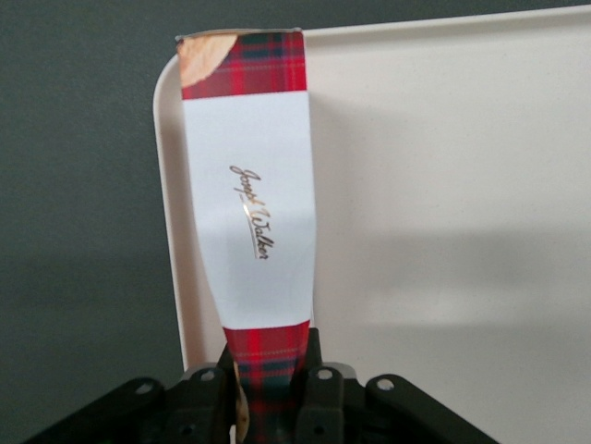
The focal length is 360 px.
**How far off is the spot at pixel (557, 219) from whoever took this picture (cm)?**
19.4

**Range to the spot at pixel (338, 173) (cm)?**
19.5

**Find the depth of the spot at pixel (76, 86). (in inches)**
7.6

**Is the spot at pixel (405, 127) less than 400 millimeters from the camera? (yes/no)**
yes

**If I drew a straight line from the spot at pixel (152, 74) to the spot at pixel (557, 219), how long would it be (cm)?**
23.3

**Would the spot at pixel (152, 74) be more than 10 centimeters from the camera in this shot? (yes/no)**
yes

